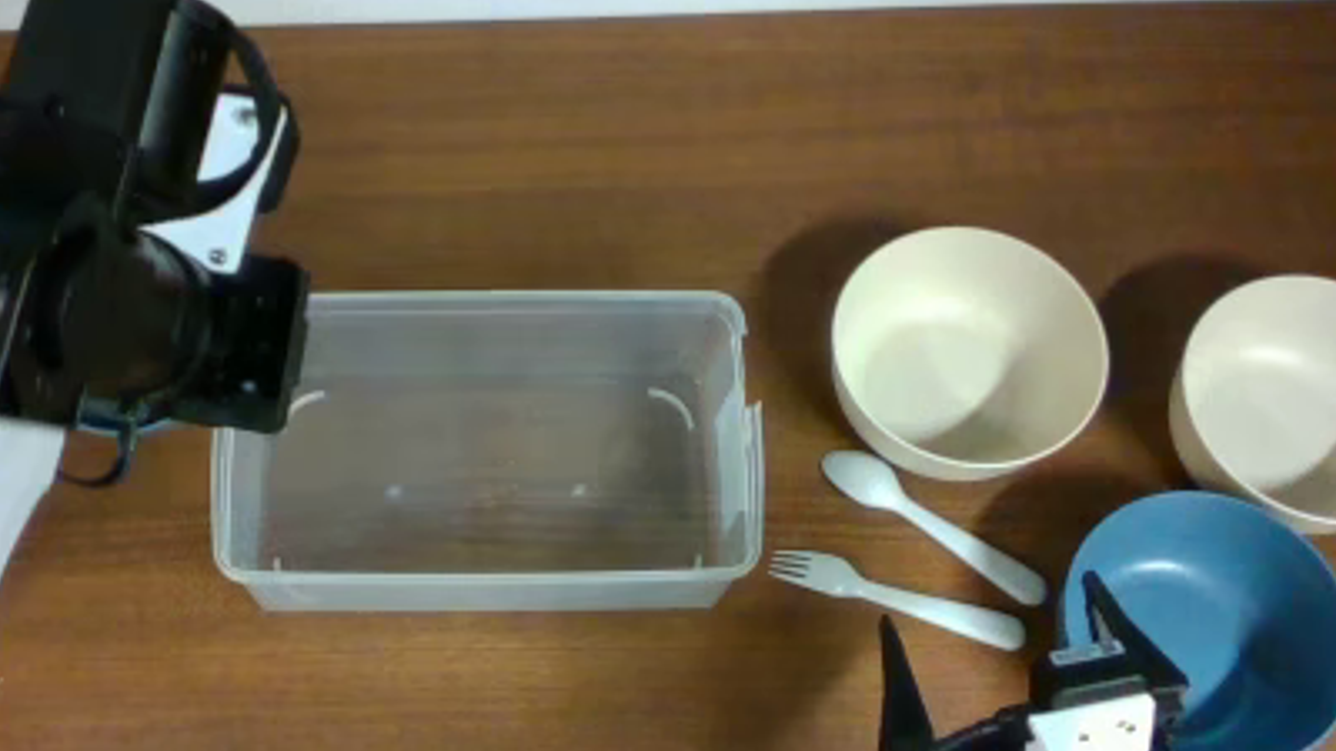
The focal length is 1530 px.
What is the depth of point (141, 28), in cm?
44.8
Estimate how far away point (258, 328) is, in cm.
56.5
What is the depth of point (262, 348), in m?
0.564
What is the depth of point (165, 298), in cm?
49.9
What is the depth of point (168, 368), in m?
0.526
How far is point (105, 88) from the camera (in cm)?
44.5
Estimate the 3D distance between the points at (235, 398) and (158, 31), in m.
0.149
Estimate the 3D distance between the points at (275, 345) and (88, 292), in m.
0.160
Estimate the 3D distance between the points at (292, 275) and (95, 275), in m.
0.161
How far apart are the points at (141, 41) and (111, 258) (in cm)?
7.8
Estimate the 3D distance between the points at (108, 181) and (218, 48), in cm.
6.8
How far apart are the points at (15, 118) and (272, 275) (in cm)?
13.4
